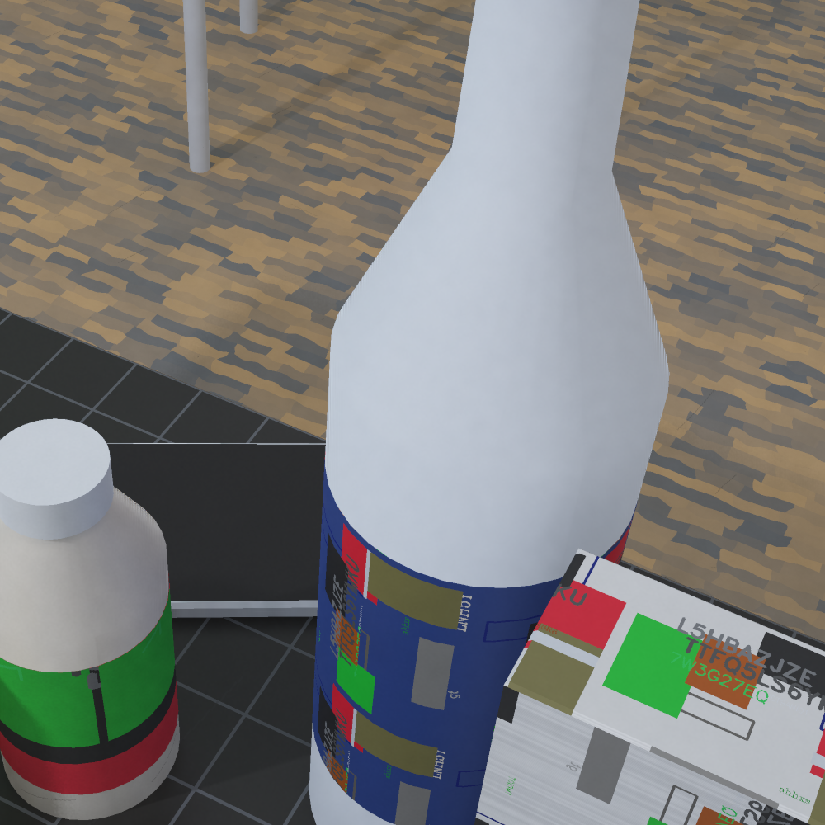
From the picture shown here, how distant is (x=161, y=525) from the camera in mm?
504

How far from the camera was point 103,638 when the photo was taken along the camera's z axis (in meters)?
0.372

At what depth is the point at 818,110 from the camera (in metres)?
2.195

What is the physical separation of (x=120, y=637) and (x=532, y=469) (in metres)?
0.142

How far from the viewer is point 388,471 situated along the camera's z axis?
301 mm

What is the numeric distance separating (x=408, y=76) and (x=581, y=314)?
6.428ft

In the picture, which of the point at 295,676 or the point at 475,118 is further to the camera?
the point at 295,676

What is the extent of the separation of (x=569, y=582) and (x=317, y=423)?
4.459ft

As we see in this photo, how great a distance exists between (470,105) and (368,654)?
146 millimetres

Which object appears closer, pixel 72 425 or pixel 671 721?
pixel 671 721

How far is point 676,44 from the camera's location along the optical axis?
2307 millimetres

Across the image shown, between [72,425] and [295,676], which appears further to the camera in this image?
[295,676]

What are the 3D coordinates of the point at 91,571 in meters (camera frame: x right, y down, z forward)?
(-0.083, 0.041, 0.365)

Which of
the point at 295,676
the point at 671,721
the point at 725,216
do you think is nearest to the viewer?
the point at 671,721

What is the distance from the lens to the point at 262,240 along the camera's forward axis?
1862 millimetres

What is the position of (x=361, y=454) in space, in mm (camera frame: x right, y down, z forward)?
(-11, 9, 306)

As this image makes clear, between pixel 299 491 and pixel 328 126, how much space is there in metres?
1.606

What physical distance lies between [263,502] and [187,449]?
0.039 metres

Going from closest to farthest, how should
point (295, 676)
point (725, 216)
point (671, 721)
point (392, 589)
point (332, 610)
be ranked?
point (671, 721) → point (392, 589) → point (332, 610) → point (295, 676) → point (725, 216)

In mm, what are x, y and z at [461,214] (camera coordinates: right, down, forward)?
(10, -38, 275)

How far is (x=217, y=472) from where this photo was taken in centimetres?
52.4

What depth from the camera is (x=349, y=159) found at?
200.7cm

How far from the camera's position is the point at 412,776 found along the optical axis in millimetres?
374
